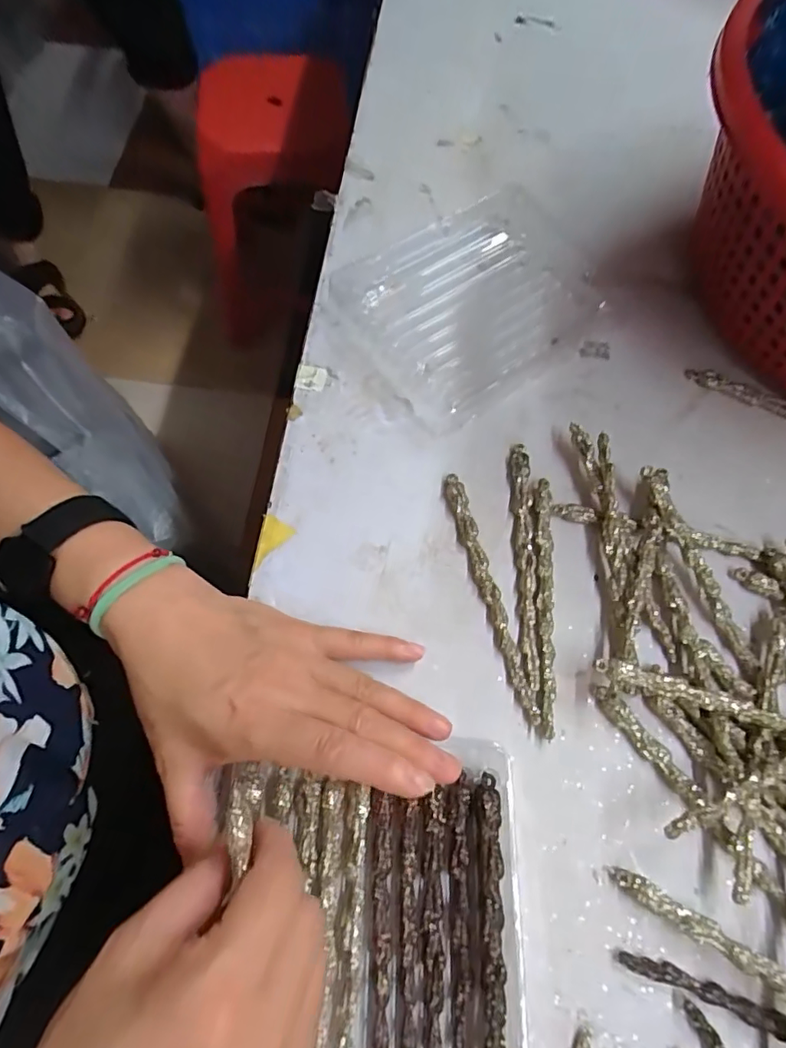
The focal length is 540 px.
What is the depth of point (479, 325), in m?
0.39
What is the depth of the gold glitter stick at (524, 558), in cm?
32.6
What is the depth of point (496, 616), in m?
0.32
